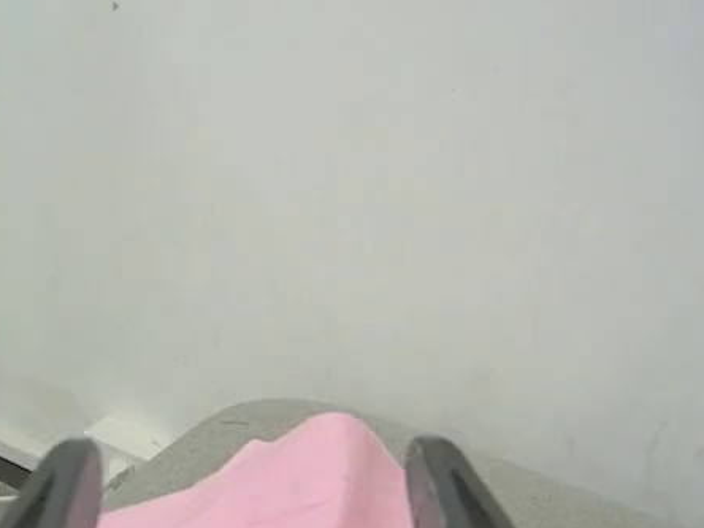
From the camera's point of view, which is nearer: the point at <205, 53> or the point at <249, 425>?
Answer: The point at <249, 425>.
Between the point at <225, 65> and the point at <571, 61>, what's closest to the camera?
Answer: The point at <571, 61>.
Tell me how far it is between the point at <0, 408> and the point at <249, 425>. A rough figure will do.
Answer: 54cm.
